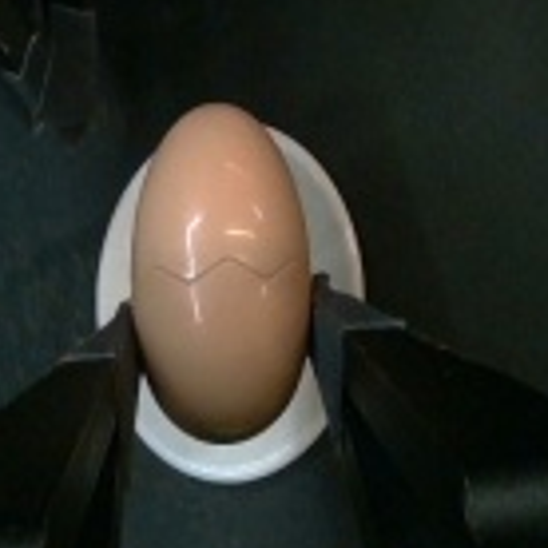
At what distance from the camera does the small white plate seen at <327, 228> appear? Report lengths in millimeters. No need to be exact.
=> 241 mm
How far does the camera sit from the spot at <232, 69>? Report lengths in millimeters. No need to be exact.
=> 257 mm
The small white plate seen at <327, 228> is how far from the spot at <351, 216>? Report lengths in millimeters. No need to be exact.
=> 11 mm
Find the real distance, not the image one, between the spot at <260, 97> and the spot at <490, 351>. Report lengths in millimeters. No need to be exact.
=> 114 mm
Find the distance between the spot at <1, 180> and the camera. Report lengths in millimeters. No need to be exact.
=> 265 mm
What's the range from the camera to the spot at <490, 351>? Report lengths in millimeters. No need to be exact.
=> 235 mm
